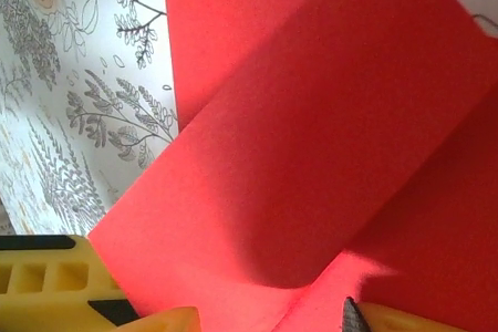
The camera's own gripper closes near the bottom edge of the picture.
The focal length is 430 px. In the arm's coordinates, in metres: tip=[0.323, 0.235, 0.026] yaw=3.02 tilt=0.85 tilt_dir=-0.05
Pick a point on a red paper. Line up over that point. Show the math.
Red paper: pixel (329, 114)
Where the gripper would land: (309, 298)
Error right in the image: about 0.006 m
Error up in the image: about 0.049 m
Image right, in the arm's axes = (cos(yaw), sin(yaw)) = (cos(3.02), sin(3.02)) = (-0.993, 0.121)
Image up, in the arm's axes = (-sin(yaw), cos(yaw)) = (-0.121, -0.993)
Move = error right * image right + error up * image up = 0.006 * (-0.993, 0.121) + 0.049 * (-0.121, -0.993) = (-0.012, -0.048) m
Goal = tip + move = (0.323, 0.235) + (-0.012, -0.048) = (0.311, 0.187) m
Distance to move = sqrt((-0.012)^2 + (-0.048)^2) = 0.049 m
Lined up already (within 0.02 m)? 0.049 >= 0.02, so no
